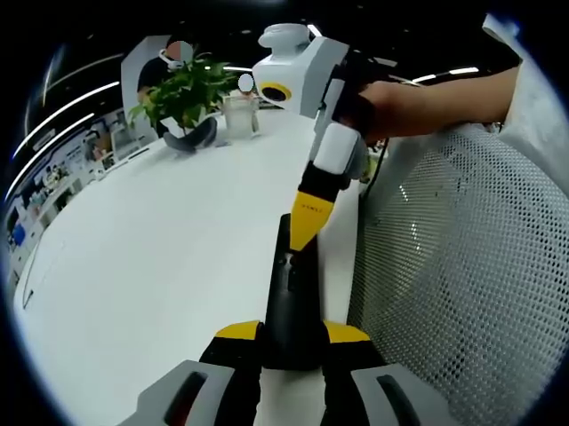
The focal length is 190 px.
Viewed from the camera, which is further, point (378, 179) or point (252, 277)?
point (378, 179)

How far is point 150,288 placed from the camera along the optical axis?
0.141 metres

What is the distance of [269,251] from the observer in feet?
0.595

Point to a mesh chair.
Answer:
(462, 284)

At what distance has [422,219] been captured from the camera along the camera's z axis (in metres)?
0.134

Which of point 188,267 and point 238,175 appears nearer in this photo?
point 188,267

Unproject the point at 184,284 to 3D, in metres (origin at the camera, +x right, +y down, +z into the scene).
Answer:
(-0.103, 0.054, 0.149)

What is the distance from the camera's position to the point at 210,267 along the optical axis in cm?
16.6

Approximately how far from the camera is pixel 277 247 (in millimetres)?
164

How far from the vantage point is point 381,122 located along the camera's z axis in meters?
0.130

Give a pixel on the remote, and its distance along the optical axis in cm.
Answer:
(290, 297), 12.3 cm

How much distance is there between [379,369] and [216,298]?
0.438 feet

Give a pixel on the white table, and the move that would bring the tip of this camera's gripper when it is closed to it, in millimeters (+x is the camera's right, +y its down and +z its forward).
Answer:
(160, 266), offset (-142, -7, 39)

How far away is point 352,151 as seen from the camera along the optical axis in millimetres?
102

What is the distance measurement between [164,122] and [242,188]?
468mm

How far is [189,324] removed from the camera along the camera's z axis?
120 mm

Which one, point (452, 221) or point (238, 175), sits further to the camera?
point (238, 175)

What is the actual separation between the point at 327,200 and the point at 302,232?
0.104 feet

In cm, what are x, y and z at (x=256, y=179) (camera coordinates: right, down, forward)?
(-6.2, -7.7, 29.7)

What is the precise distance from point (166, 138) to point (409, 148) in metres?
0.558
